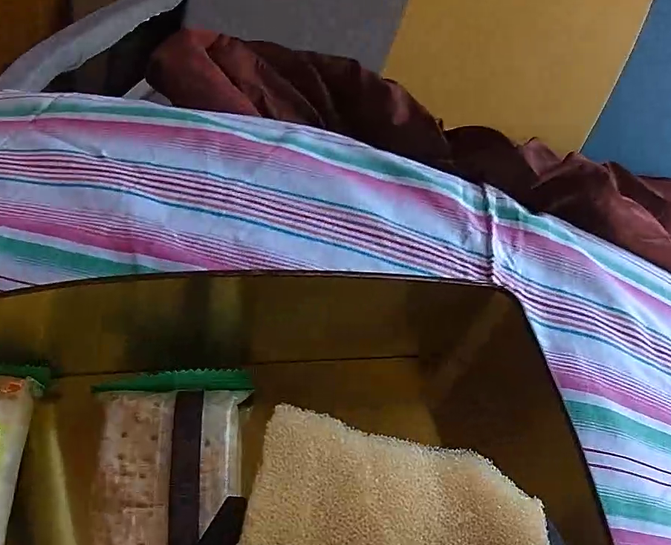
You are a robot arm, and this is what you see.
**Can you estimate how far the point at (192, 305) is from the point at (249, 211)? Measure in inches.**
4.0 in

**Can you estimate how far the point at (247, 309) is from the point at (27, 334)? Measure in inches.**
3.3 in

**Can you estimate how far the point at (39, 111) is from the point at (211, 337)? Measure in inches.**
11.3 in

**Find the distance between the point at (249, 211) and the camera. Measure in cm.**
23.9 cm

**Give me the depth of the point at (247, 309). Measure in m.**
0.153 m

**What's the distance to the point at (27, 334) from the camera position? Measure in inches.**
5.5 in

